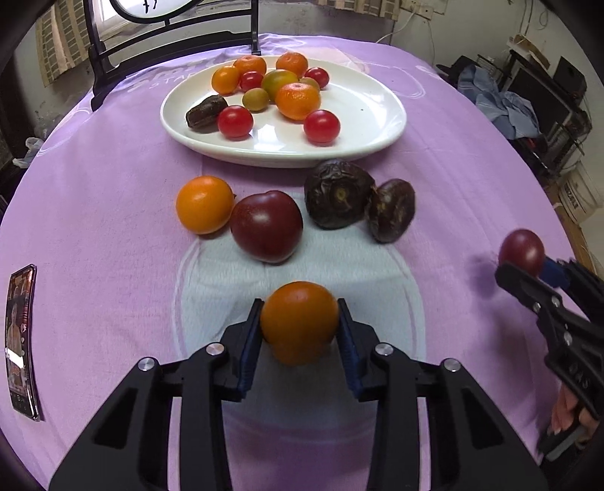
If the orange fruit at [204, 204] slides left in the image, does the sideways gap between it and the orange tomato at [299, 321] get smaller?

no

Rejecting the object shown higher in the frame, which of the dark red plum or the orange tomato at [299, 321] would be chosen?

the orange tomato

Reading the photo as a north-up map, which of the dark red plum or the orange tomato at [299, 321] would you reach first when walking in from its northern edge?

the dark red plum

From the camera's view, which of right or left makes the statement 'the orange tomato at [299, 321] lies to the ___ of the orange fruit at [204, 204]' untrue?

left

